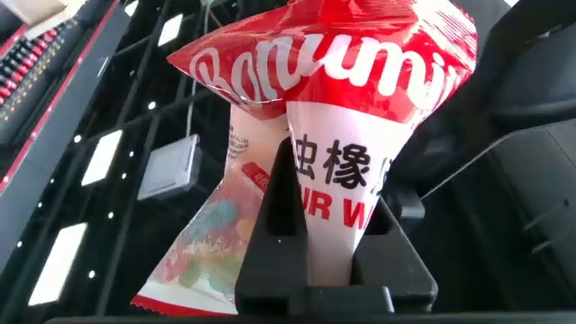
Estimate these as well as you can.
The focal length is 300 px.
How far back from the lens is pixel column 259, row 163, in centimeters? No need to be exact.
Approximately 12 centimeters.

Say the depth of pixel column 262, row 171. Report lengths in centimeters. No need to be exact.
Approximately 12 centimeters.

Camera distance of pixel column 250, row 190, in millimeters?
Approximately 122 millimeters.

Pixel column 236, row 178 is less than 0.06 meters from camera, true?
No.

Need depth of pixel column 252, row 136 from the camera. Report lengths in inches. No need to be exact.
Approximately 5 inches.

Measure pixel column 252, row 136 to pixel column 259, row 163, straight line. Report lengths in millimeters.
Approximately 12 millimeters.

